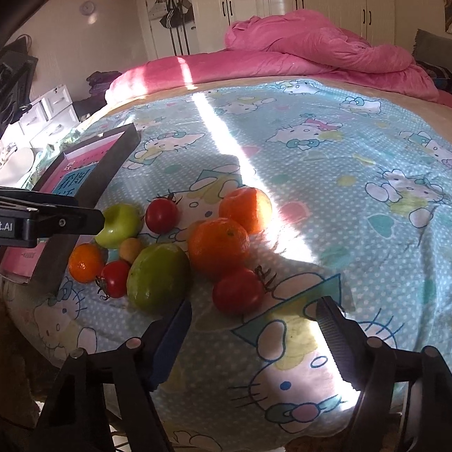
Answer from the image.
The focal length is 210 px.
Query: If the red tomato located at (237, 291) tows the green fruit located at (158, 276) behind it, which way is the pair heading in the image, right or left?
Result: Right
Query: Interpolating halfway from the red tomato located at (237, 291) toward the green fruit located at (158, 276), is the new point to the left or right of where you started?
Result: Left
